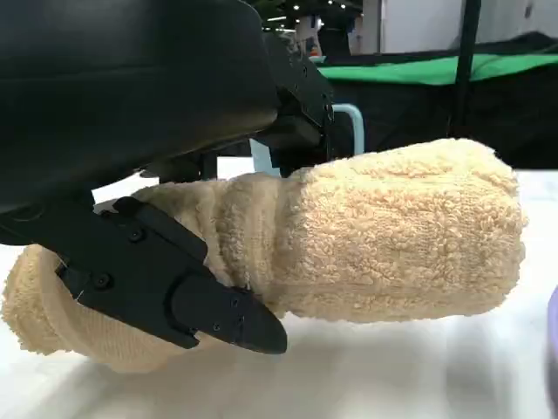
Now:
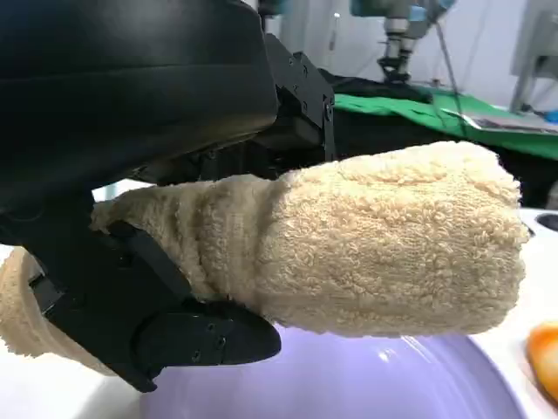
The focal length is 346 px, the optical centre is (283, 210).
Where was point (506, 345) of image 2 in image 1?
out of view
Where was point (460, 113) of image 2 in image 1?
out of view
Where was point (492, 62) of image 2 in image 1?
out of view
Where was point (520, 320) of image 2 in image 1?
out of view
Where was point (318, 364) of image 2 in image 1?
out of view
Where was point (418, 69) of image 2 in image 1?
out of view
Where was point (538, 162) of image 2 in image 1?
out of view
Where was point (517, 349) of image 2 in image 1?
out of view
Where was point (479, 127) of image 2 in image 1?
out of view
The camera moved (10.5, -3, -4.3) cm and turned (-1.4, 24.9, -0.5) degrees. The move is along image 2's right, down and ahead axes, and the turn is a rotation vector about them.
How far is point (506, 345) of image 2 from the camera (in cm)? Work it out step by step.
In image 1: out of view, so can't triangulate
Depth by eye: about 25.5 cm
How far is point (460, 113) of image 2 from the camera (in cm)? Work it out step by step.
In image 1: out of view, so can't triangulate
Depth by eye: about 78.2 cm
